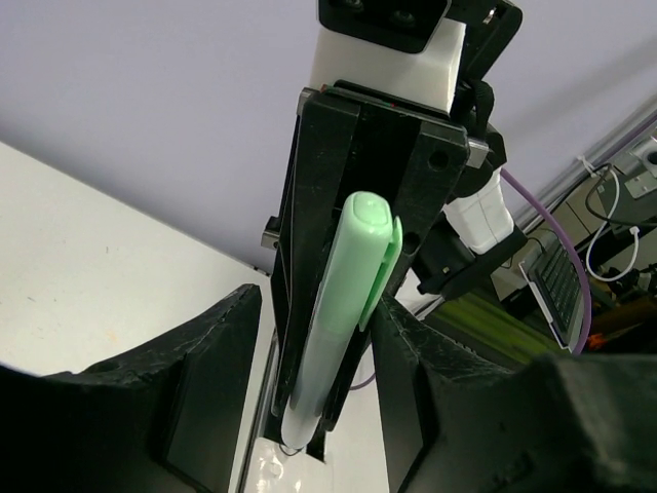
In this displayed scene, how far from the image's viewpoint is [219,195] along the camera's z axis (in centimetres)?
81.0

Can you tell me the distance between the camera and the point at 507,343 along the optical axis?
297.8cm

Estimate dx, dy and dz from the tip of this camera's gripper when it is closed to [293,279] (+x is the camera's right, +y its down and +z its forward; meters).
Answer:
(-0.008, -0.005, 0.011)

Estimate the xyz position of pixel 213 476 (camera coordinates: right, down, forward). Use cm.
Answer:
(-2.8, 5.4, 9.6)

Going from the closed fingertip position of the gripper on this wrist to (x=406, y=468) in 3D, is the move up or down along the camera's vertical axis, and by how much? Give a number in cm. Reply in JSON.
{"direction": "down", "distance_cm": 2.7}

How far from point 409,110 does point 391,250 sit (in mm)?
73

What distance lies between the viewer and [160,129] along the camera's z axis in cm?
73.3

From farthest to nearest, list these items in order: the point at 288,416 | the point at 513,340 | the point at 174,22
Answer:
1. the point at 513,340
2. the point at 174,22
3. the point at 288,416

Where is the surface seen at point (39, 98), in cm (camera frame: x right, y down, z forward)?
(-51.4, -27.0, 70.9)

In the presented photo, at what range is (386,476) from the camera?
0.708 m

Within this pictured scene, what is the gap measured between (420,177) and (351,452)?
66.7 cm

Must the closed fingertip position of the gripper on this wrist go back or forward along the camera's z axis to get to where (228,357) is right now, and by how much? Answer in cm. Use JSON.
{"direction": "back", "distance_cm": 4.1}

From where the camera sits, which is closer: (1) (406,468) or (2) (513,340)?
(1) (406,468)

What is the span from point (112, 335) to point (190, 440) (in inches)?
24.06

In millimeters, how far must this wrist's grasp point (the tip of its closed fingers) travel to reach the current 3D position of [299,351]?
26

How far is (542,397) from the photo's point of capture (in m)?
0.036

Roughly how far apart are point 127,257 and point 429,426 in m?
0.748

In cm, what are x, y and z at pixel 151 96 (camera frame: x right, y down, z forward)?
(-30.7, -26.7, 69.5)

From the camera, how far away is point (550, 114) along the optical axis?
65.9 centimetres

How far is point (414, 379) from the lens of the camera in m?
0.074

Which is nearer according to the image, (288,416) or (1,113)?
(288,416)

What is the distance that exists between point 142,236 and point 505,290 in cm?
339.1

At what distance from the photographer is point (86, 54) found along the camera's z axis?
0.660 meters

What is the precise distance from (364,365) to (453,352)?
2.648ft

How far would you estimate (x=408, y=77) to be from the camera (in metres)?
0.158

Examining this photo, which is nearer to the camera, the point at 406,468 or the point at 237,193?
the point at 406,468

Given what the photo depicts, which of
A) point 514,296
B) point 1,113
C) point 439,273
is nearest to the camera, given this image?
point 439,273
